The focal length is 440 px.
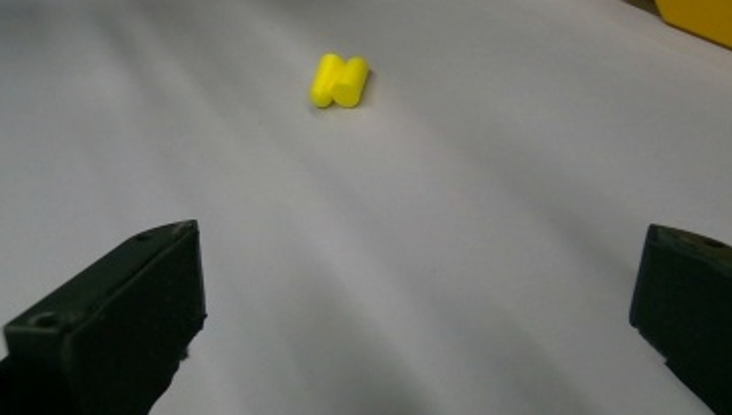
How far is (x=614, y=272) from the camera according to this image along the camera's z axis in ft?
0.43

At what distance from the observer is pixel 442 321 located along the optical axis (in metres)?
0.13

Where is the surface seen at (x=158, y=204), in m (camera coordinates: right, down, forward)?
(-0.084, -0.001, 0.178)

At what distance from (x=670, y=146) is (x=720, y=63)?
52 mm

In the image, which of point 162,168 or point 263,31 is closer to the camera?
point 162,168

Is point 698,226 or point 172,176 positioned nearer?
point 698,226

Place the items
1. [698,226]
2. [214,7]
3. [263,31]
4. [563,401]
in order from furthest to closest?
1. [214,7]
2. [263,31]
3. [698,226]
4. [563,401]

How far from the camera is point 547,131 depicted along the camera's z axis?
0.544 ft

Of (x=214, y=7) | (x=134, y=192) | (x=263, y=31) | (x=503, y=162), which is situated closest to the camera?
(x=503, y=162)

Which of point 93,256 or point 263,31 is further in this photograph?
point 263,31

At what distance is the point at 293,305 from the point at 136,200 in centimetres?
8.8

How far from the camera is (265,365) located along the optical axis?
0.13 meters

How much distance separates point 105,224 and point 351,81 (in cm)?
11.6

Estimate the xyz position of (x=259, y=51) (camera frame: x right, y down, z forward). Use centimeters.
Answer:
(-5.5, -8.1, 22.7)

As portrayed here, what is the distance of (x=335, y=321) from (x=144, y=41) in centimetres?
21.2

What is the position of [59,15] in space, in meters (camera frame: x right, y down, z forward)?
(-0.203, -0.128, 0.289)

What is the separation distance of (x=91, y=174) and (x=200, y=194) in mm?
59

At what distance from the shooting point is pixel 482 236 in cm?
14.5

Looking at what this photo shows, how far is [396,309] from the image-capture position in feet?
0.45

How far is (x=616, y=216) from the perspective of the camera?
141mm

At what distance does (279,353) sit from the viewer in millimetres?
134

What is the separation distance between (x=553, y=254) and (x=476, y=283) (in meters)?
0.03

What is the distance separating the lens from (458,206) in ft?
0.50
